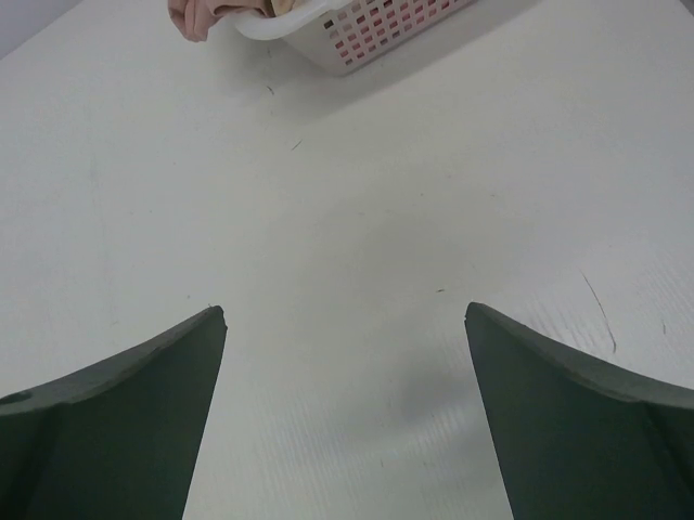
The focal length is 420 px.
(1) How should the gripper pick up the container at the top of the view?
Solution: Grasp its rim gently and keep it level
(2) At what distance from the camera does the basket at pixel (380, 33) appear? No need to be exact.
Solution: 313 mm, roughly.
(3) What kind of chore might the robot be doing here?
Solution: Possibly handling laundry
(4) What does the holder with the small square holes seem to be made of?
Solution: Plastic
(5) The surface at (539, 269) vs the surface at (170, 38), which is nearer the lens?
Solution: I'd say the surface at (539, 269).
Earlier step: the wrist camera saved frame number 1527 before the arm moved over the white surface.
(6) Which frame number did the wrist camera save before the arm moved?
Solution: The wrist camera saved frame number 1527.
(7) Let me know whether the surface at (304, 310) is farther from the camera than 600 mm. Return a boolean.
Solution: false
